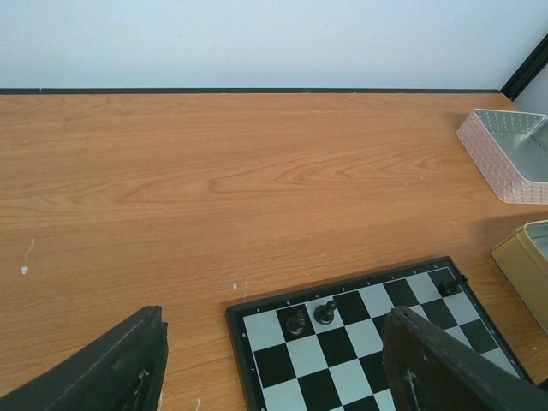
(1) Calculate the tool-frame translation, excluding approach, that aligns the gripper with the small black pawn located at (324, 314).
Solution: Right by 48 mm; down by 159 mm.
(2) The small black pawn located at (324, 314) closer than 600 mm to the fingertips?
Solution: Yes.
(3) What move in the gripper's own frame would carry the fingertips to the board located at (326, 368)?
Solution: Right by 47 mm; down by 190 mm; forward by 143 mm.
